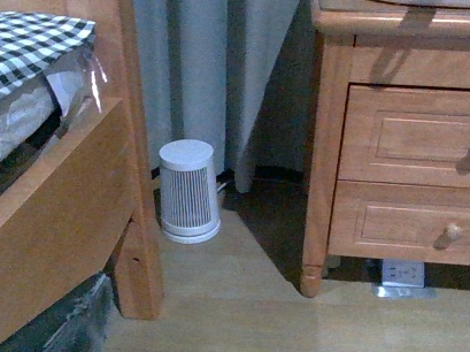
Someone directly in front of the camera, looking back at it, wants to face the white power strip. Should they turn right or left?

left

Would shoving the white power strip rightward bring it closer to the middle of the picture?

no

